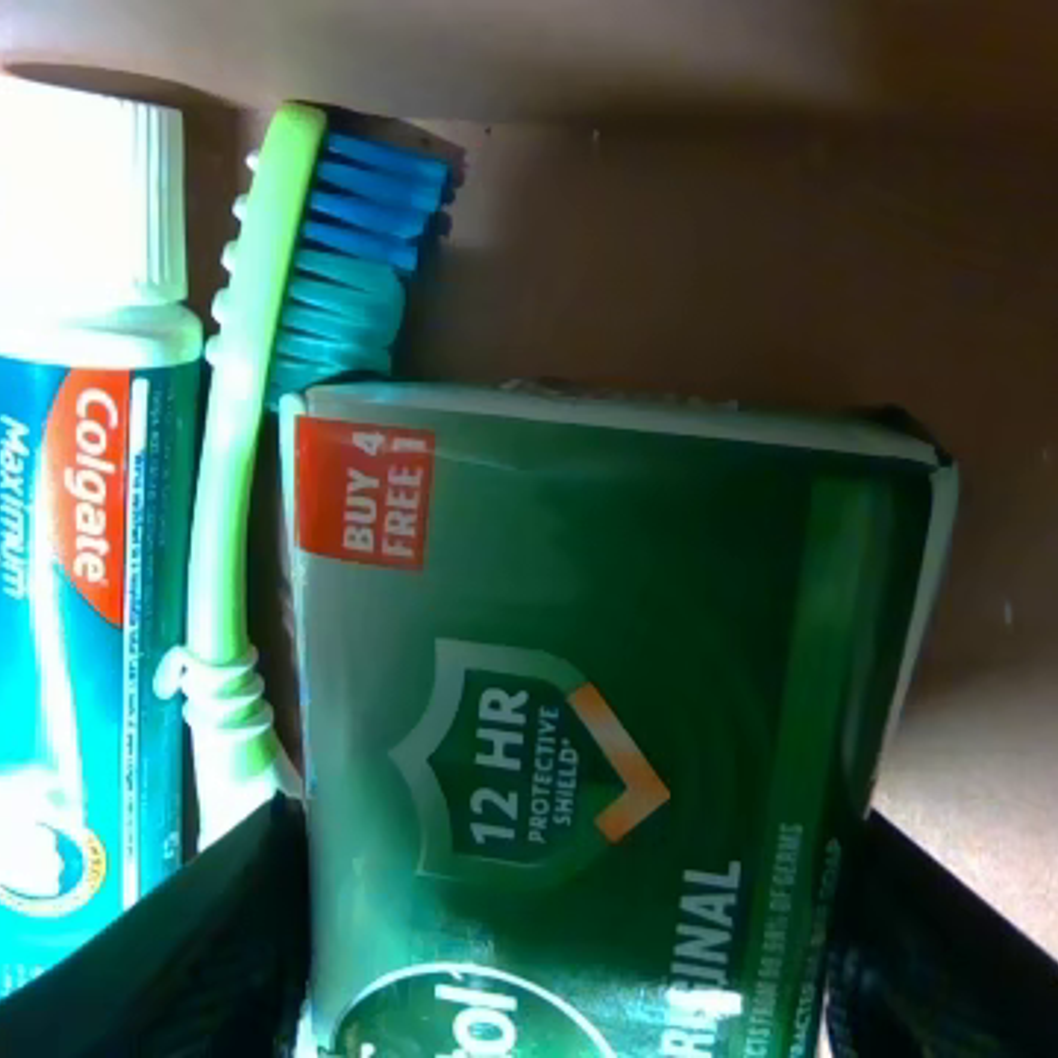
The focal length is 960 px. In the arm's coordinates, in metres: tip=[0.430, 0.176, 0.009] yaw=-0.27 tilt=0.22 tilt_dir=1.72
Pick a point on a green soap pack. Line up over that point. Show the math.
Green soap pack: at (612, 583)
Where the gripper would land: (565, 874)
Error right in the image ≈ 0.005 m
Error up in the image ≈ 0.035 m
Image right, in the arm's axes = (cos(yaw), sin(yaw)) = (cos(-0.27), sin(-0.27)) = (0.964, -0.267)
Image up, in the arm's axes = (-sin(yaw), cos(yaw)) = (0.267, 0.964)
Move = error right × image right + error up × image up = 0.005 × (0.964, -0.267) + 0.035 × (0.267, 0.964) = (0.014, 0.032) m
Goal = tip + move = (0.430, 0.176) + (0.014, 0.032) = (0.444, 0.208) m
Length of the move = √(0.014² + 0.032²) = 0.035 m
Already lined up (within 0.02 m)? 0.035 ≥ 0.02, so no
